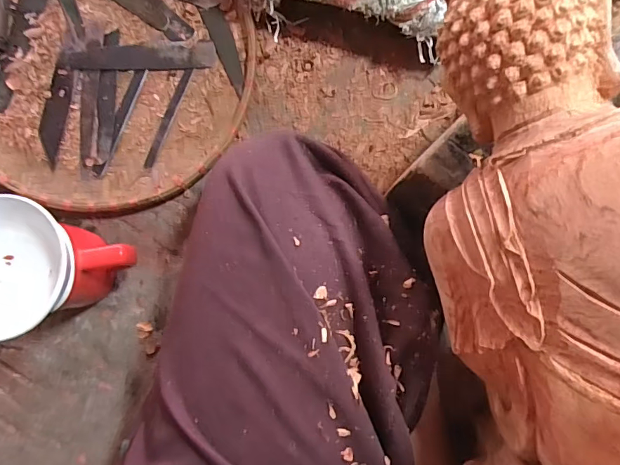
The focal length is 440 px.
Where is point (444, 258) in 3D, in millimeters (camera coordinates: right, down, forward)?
(64, 13, 215)

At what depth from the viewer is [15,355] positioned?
0.408 m

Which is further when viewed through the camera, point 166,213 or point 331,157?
point 166,213

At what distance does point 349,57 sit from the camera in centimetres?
41.5

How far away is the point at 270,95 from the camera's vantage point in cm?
42.0

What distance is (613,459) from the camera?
195mm

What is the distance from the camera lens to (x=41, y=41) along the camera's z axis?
1.340 ft

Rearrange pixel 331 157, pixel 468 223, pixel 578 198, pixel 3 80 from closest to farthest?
pixel 578 198 < pixel 468 223 < pixel 331 157 < pixel 3 80

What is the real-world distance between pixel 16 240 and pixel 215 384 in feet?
0.620

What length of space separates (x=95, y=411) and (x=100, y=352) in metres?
0.054

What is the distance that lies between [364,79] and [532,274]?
0.280 meters

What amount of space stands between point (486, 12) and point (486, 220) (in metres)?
0.084

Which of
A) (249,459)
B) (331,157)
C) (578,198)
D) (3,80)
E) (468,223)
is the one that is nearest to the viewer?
(578,198)

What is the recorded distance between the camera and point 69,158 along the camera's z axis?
1.344 feet

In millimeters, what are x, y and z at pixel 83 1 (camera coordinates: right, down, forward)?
(-217, -220, 414)

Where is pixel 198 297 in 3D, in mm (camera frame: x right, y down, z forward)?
(-74, 43, 290)

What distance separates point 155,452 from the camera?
29.3 centimetres

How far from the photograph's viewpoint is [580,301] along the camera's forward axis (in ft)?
0.597

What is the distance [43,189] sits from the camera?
40.4 centimetres

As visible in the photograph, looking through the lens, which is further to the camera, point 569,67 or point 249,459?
point 249,459

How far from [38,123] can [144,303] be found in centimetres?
19.8

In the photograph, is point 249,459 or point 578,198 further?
point 249,459

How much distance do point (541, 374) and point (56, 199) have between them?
396 millimetres
